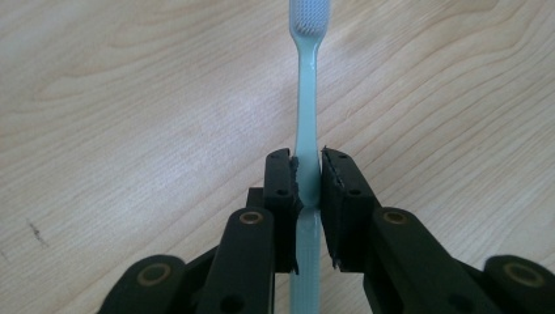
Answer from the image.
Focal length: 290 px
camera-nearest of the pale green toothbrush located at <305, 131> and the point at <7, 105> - The pale green toothbrush located at <305, 131>
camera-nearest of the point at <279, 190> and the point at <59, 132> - The point at <279, 190>
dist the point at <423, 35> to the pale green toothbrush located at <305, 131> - 105 millimetres
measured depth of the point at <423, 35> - 161 millimetres
